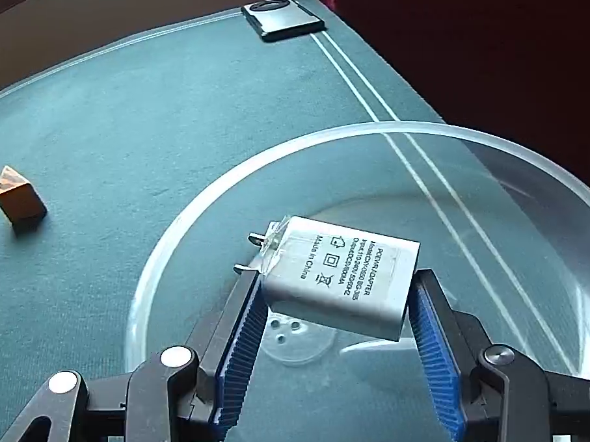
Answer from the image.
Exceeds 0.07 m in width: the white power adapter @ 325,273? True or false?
false
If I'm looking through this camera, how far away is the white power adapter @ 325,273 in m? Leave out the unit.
0.114
